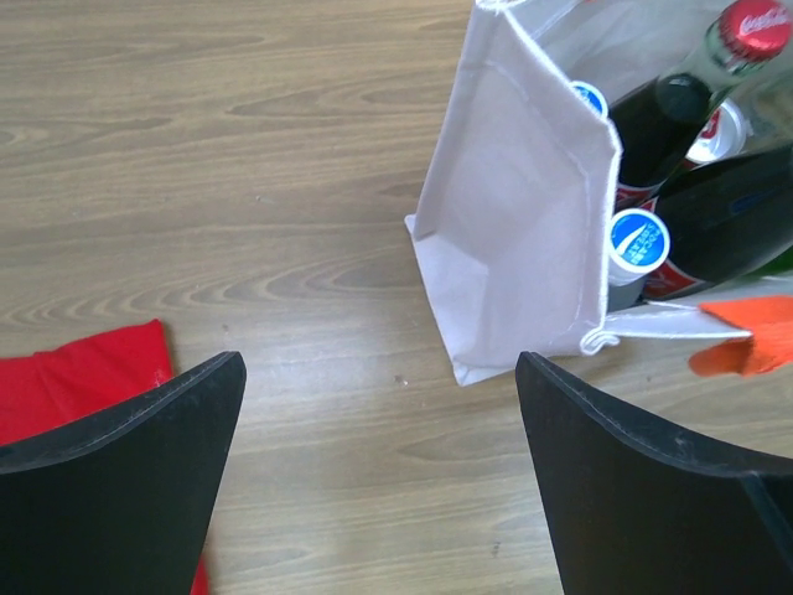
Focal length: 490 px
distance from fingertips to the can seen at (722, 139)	29.3 cm
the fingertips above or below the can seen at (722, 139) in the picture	below
